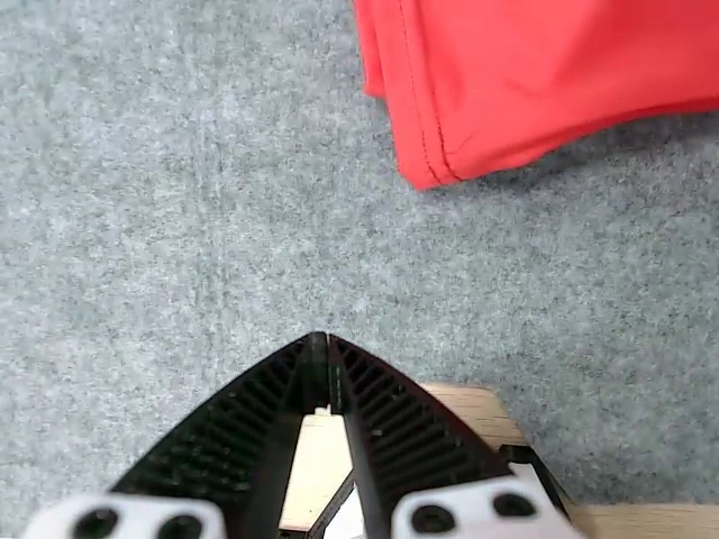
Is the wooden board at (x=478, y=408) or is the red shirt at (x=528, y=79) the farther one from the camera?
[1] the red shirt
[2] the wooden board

2

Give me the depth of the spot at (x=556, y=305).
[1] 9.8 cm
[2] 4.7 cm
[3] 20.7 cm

3

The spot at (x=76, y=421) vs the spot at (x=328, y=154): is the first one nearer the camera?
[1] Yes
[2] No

2

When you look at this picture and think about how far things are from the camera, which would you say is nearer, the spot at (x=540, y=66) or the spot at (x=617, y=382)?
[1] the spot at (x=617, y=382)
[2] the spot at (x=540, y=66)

2

